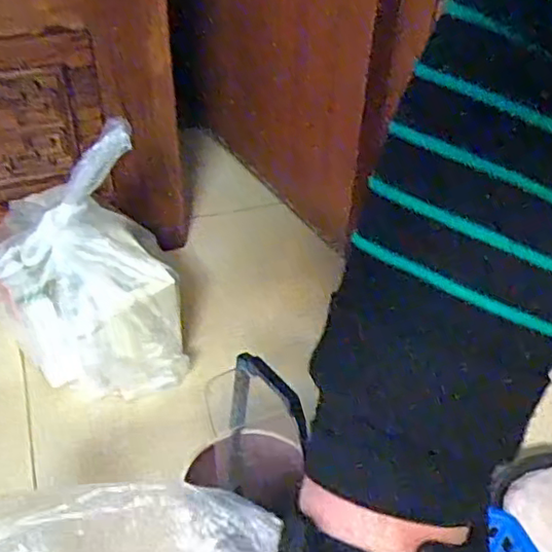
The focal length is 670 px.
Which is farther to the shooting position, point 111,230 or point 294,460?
point 111,230

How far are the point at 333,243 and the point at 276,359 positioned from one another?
0.394 feet

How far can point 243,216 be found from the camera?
0.704 metres

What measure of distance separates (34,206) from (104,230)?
0.071 m

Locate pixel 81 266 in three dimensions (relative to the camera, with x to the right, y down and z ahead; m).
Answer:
(-0.132, -0.006, 0.454)

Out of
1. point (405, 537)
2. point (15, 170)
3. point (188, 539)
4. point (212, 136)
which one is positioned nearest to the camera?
point (405, 537)

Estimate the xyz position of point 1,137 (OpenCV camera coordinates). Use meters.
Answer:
(-0.209, -0.106, 0.512)

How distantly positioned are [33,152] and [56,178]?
2.9cm

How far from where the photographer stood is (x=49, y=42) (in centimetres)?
47.5

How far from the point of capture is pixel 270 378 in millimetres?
327

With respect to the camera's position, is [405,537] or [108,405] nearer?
[405,537]

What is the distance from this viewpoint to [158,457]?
50.0cm

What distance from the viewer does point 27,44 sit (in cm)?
47.0

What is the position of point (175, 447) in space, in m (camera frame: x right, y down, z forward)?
(-0.076, 0.129, 0.504)

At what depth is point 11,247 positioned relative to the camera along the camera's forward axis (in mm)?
492

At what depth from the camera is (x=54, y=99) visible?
1.658 feet

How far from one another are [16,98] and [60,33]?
2.40 inches

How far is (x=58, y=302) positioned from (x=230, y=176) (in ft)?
1.005

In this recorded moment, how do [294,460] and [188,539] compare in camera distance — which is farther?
[294,460]

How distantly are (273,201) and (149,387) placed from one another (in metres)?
0.286

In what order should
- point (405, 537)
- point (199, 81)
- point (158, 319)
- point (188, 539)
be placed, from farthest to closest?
point (199, 81), point (158, 319), point (188, 539), point (405, 537)

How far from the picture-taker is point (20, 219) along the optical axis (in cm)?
50.2

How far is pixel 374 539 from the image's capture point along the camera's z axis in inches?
8.27
